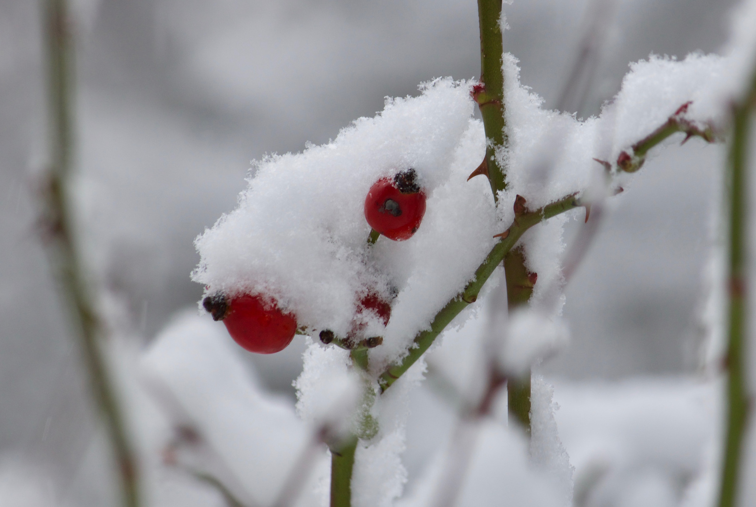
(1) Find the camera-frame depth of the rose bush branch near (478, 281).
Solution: 0.120 metres
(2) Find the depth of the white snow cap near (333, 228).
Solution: 0.133 metres
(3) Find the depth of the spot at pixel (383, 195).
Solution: 0.124 metres
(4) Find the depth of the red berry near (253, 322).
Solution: 0.124 metres
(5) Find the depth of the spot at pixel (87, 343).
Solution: 0.074 metres
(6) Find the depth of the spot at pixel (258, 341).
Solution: 0.125 metres
